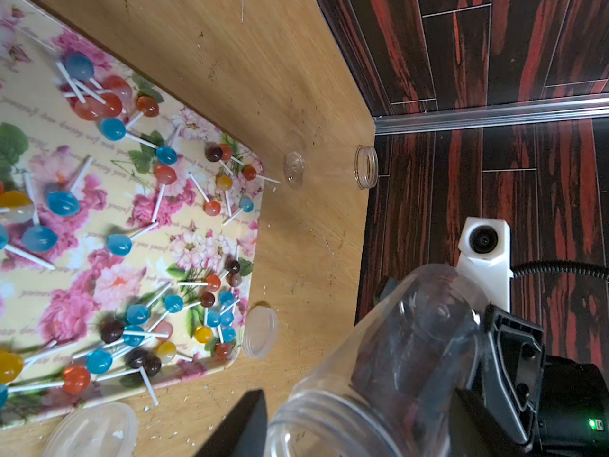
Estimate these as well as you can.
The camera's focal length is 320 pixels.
What's the lateral misalignment of the lid seen at [90, 446] relative to the jaws? Left 0.179 metres
Along the gripper frame's vertical axis, how far is the lid seen at [90, 446] from where the gripper points? Down 0.135 metres
How far past the fingertips, in the pointing direction, is the lid seen at [90, 446]? 0.068 metres
